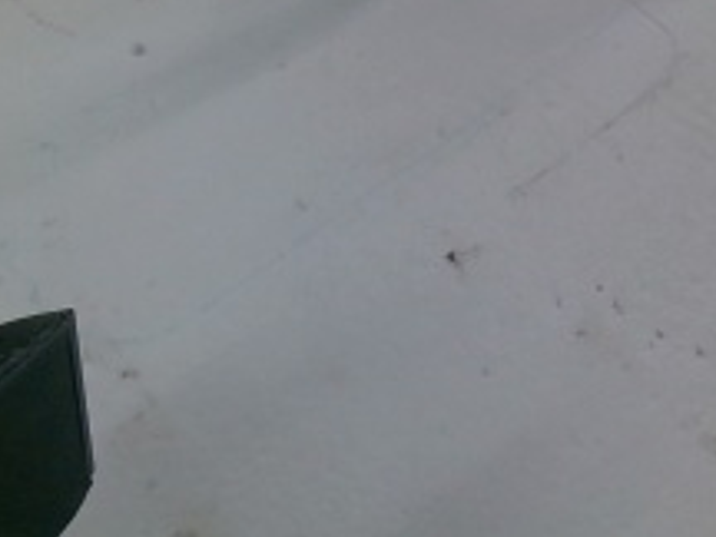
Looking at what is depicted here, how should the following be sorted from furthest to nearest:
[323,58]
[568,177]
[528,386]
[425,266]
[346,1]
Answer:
[346,1] > [323,58] > [568,177] > [425,266] > [528,386]

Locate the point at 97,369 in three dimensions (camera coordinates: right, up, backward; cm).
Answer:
(-8.1, -3.1, -22.1)

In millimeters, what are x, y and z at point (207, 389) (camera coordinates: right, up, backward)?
(-47, -37, -221)

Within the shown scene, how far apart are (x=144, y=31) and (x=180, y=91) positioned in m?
0.04

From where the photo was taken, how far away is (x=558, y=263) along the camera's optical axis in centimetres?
25.6

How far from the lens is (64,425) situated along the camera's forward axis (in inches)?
3.46

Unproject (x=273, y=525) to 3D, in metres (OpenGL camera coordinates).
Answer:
(-0.024, -0.073, -0.200)

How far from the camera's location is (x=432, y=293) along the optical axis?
0.24 meters

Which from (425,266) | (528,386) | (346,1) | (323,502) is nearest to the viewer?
(323,502)

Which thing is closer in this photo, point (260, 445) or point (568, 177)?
point (260, 445)

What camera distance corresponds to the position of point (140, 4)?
0.31 metres

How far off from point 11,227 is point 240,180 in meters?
0.08

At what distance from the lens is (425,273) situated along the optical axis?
24.9 centimetres

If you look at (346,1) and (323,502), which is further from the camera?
(346,1)

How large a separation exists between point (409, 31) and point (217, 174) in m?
0.11

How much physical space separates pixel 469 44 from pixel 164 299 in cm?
17.2

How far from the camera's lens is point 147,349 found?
8.91 inches

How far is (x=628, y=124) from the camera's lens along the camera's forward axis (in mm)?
295

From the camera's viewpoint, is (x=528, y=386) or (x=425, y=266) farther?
(x=425, y=266)

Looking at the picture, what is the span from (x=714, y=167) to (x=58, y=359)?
27.1 cm

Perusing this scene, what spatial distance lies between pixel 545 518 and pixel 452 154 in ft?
0.46

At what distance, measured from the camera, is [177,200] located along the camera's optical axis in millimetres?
258

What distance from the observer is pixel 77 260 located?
9.50 inches
